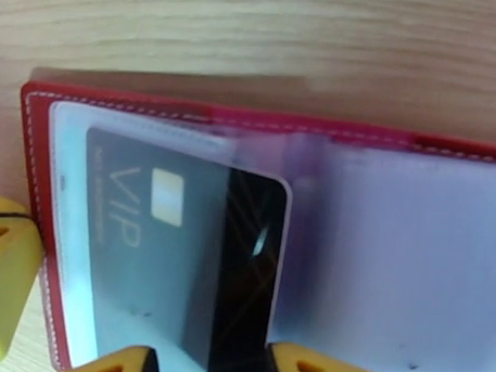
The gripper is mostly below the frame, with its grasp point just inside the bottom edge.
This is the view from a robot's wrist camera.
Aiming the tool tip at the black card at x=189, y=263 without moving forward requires 0.5 centimetres left and 2.0 centimetres up.
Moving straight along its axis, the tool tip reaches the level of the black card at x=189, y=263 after 1.2 centimetres.
